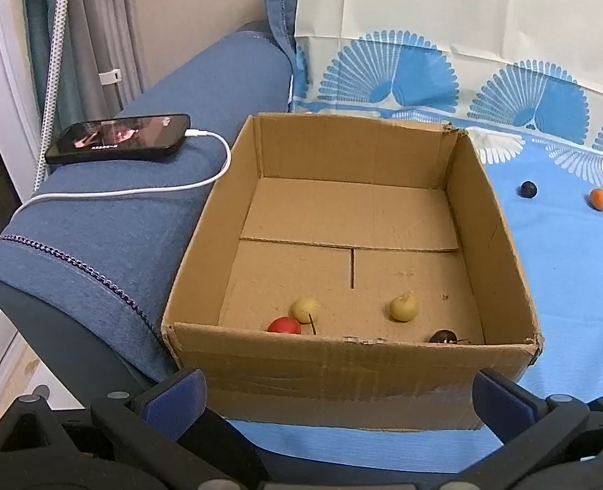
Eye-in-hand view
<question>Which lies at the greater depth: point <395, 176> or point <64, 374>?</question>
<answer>point <395, 176></answer>
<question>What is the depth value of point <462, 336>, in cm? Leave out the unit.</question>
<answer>38</answer>
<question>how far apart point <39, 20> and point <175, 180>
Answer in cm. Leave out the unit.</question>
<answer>70</answer>
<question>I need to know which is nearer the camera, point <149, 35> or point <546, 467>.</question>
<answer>point <546, 467></answer>
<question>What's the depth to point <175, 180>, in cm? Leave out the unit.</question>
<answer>38</answer>
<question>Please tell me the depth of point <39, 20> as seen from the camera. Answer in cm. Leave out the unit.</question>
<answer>66</answer>
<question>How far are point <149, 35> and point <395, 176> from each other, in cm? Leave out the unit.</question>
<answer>85</answer>
